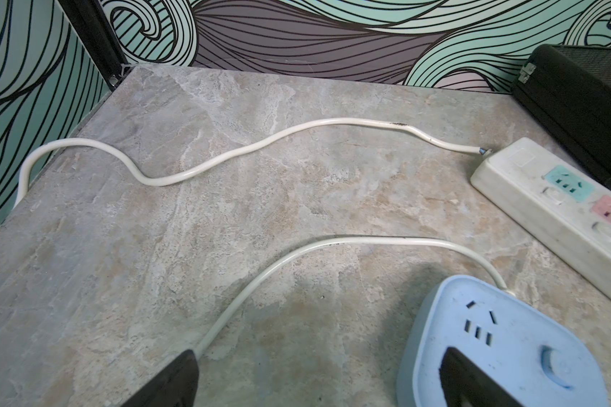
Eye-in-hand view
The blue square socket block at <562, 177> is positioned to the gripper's right.
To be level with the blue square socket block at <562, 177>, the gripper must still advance 15.8 cm.
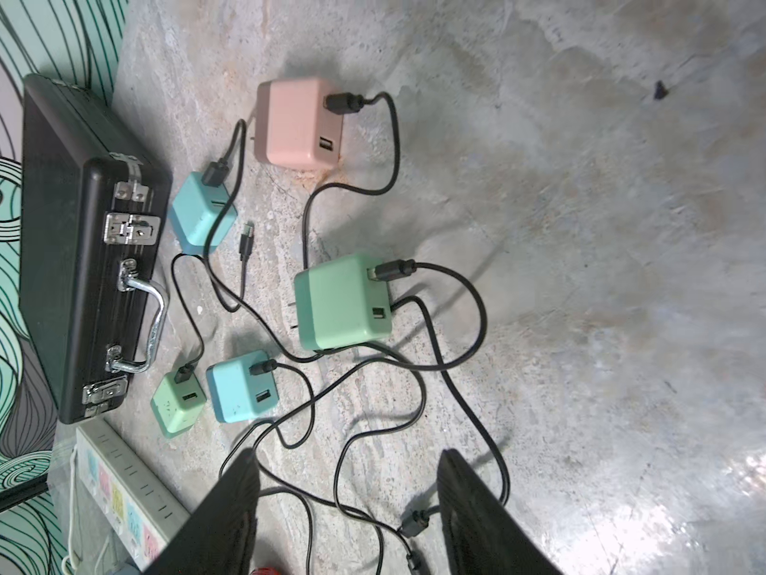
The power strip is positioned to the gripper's left.
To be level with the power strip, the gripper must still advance 13.4 cm.
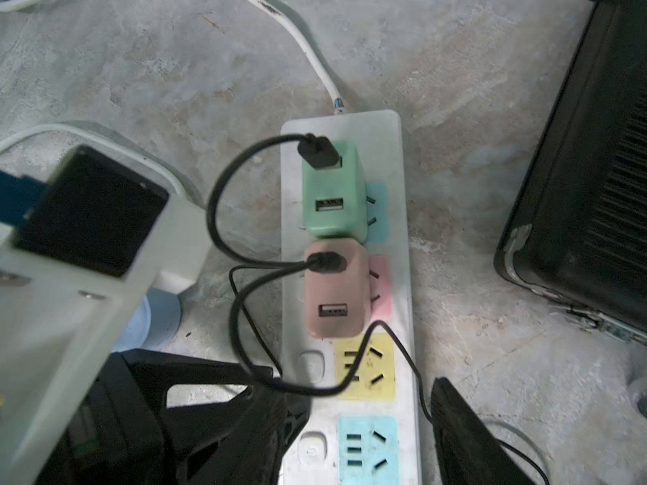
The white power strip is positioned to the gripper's left.
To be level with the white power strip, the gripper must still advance 2.1 cm.
